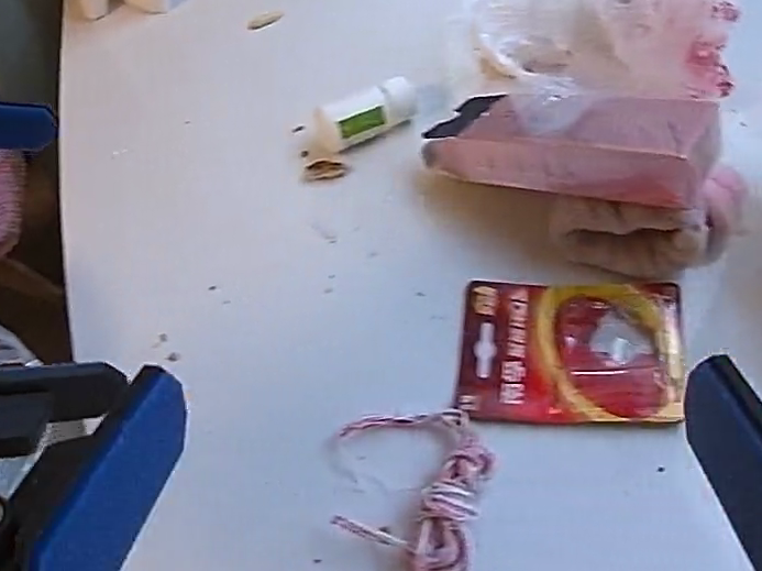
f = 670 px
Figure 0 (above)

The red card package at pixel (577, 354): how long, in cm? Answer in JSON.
{"estimate_cm": 11.7}
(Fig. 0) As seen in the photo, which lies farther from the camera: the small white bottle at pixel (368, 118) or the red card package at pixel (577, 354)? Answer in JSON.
{"estimate": "small white bottle"}
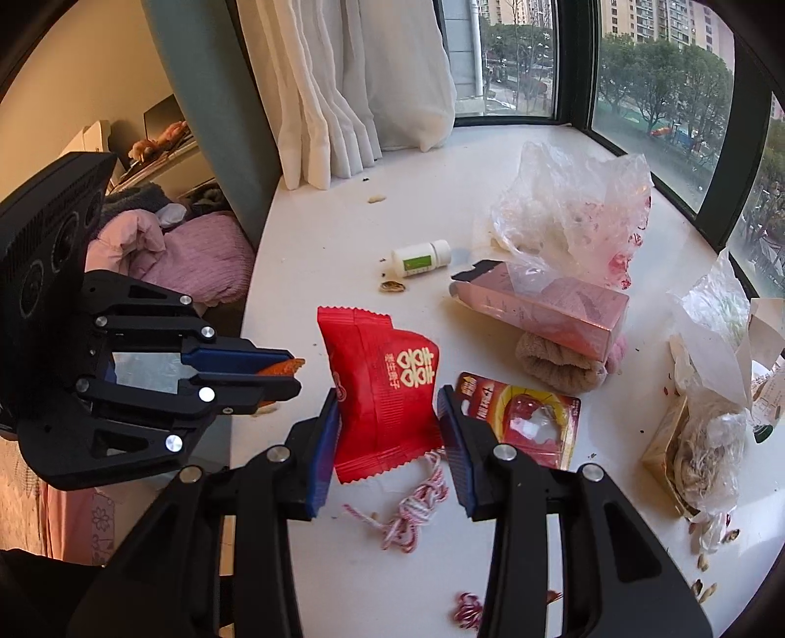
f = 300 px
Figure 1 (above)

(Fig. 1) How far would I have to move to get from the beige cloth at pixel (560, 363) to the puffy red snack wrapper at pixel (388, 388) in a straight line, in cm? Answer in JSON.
{"estimate_cm": 17.8}
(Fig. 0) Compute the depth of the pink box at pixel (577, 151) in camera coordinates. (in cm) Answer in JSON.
{"estimate_cm": 32.8}
